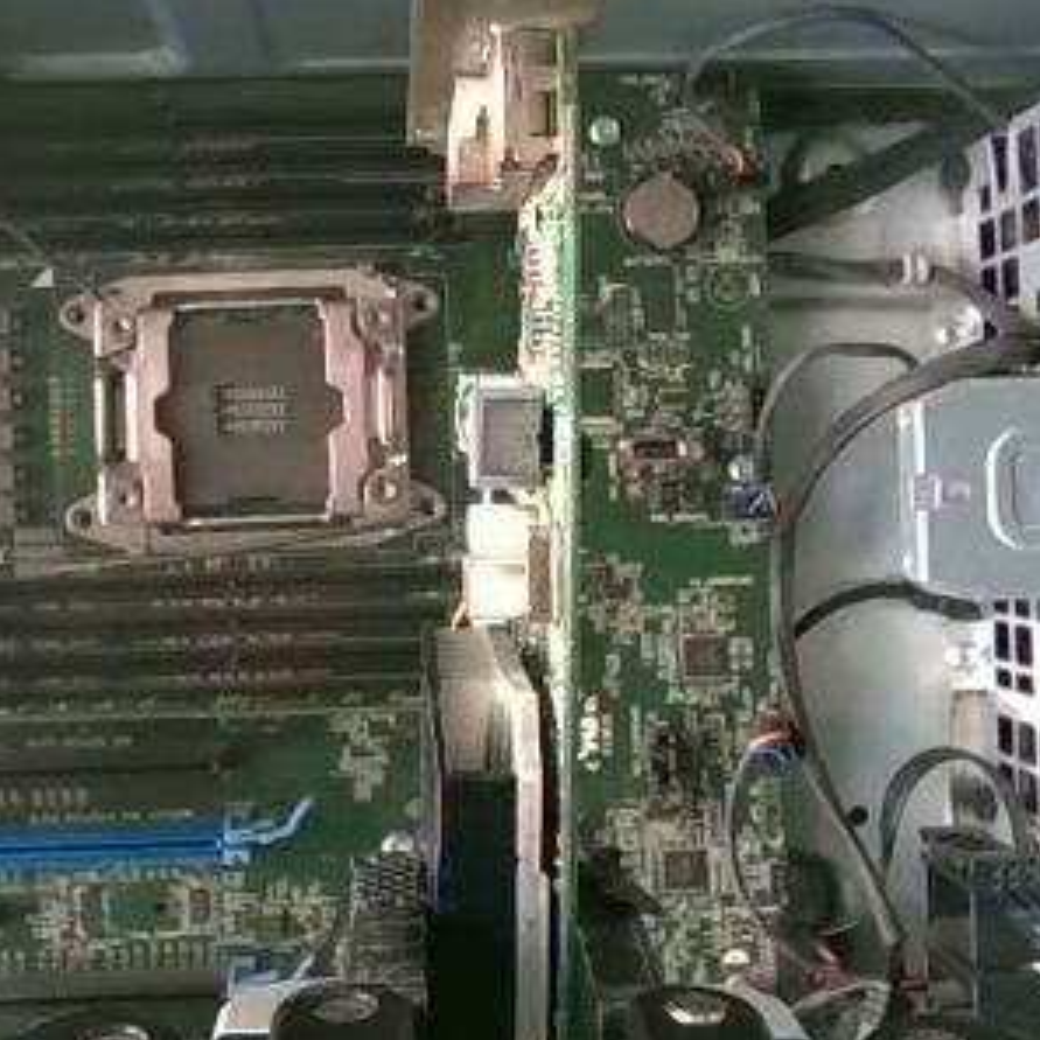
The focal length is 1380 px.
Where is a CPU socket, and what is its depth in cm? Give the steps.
Location: (246, 386)
Edge pixels: (99, 416), (403, 406)
Span in the image = √((403 - 99)² + (416 - 406)²) = 304 px
Actual span ≈ 8.2 cm
Distance from the camera = focal length · actual span / span in the image = 1380 · 8.2 / 304 = 37.2 cm
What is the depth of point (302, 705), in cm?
37.5
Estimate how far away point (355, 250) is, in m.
0.378
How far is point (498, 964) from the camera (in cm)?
12.9
